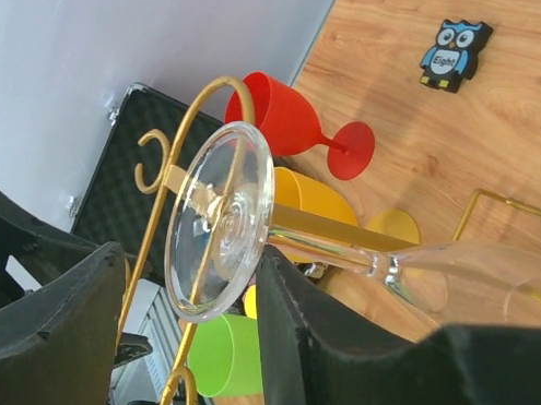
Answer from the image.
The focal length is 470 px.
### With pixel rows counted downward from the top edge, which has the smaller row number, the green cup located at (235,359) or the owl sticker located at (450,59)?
The owl sticker.

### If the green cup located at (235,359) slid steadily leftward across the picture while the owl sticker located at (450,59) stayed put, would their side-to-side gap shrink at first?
No.

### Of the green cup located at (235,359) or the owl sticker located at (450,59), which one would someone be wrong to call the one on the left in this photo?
The owl sticker.

